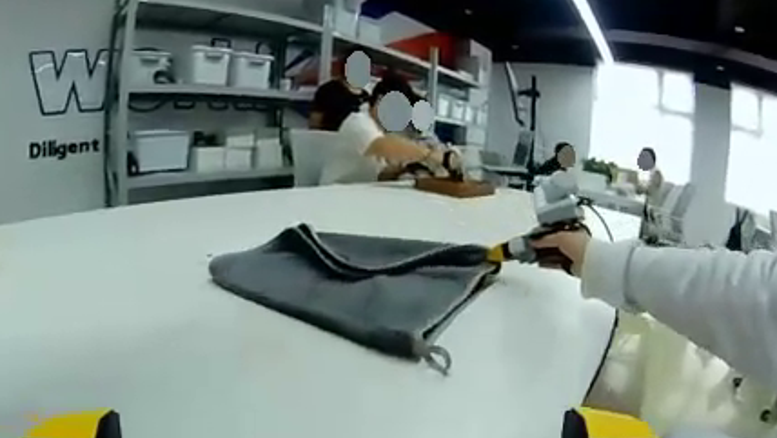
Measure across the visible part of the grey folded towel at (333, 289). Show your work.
Actual size ≈ 35.4 cm
Edge pixels: (211, 275), (464, 305)
Size in pixels = √((464 − 211)² + (305 − 275)²) = 255 px
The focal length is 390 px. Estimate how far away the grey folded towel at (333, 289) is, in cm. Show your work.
Depth = focal length × actual size ÷ size in pixels = 390 × 35.4 ÷ 255 = 54.1 cm
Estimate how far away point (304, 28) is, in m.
2.591
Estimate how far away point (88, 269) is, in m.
0.552
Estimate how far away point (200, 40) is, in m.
2.586
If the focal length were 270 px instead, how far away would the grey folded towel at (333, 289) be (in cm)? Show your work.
Depth = focal length × actual size ÷ size in pixels = 270 × 35.4 ÷ 255 = 37.5 cm
